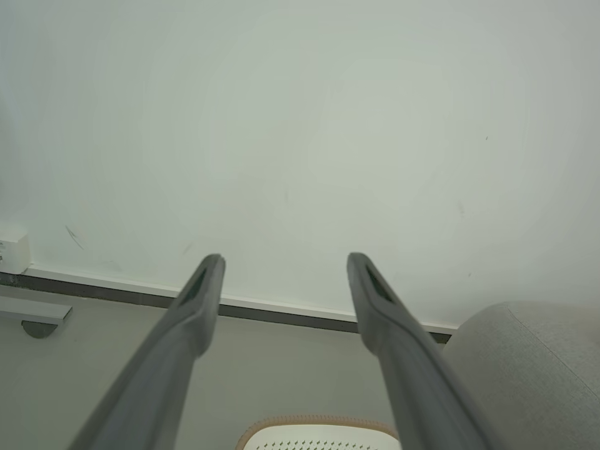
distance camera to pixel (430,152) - 69.9 centimeters
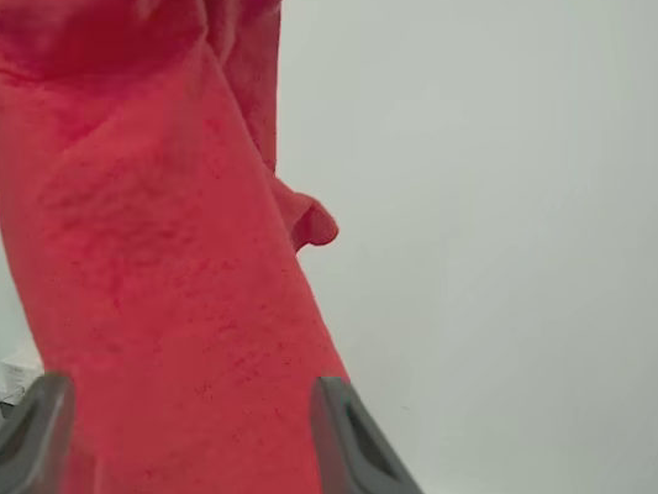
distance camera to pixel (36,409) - 8.8 centimeters
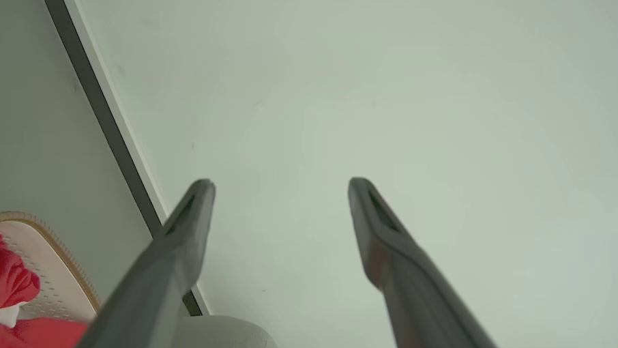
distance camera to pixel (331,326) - 103.0 centimeters
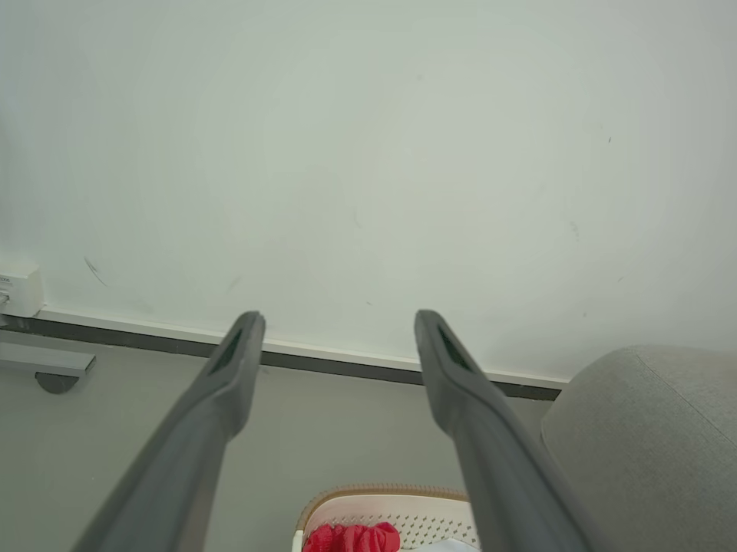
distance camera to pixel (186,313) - 72.7 centimeters
